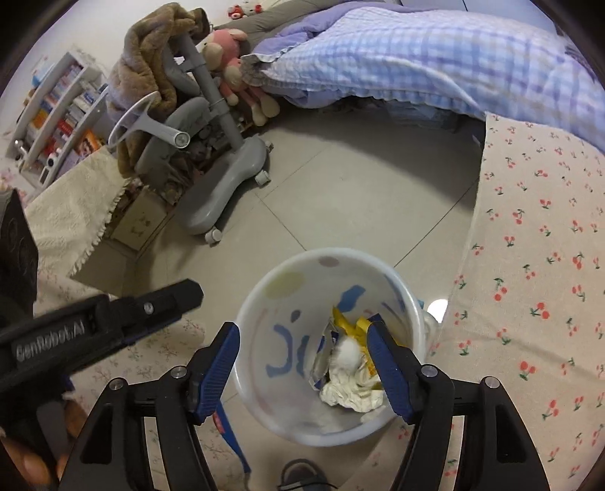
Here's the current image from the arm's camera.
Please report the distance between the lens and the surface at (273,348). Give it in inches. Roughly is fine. approx. 11 in
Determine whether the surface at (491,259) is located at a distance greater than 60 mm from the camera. yes
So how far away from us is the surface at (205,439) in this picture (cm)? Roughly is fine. approx. 40 cm
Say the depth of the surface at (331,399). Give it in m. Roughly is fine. approx. 0.26 m
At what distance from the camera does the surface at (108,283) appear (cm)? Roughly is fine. approx. 104 cm
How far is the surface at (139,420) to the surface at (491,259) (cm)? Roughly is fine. approx. 24 cm
